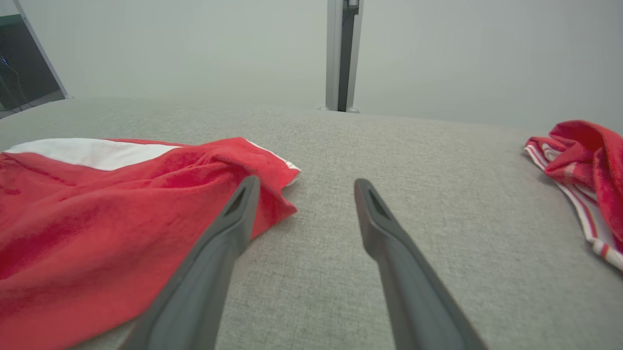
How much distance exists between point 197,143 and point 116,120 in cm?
15.5

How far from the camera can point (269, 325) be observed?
12.6 centimetres

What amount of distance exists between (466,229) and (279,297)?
0.15 metres

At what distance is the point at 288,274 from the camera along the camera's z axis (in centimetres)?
14.9

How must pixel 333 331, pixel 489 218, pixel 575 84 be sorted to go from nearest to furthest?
pixel 333 331, pixel 489 218, pixel 575 84

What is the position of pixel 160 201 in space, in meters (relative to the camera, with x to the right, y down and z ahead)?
(-0.094, 0.016, 0.147)

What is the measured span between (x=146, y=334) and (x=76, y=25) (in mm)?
1097

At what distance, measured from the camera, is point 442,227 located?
0.18 meters

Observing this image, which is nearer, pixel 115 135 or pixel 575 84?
pixel 115 135

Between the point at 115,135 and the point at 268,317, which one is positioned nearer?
the point at 268,317

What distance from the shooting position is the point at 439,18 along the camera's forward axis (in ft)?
1.85

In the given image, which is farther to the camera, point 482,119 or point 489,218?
point 482,119

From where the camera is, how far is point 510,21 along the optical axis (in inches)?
21.21

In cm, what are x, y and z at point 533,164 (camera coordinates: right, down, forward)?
(24.2, -1.2, 26.2)

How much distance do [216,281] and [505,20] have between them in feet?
2.47

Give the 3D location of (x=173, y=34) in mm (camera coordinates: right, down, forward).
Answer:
(-392, -399, 704)

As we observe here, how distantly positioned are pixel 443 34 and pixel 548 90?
0.981 ft

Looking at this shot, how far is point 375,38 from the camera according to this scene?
0.62 metres

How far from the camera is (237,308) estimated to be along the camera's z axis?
0.13m

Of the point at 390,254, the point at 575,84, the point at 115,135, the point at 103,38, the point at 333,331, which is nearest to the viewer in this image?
the point at 390,254

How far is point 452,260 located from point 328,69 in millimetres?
629

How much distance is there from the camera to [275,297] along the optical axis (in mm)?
138

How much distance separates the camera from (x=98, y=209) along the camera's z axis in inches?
5.42
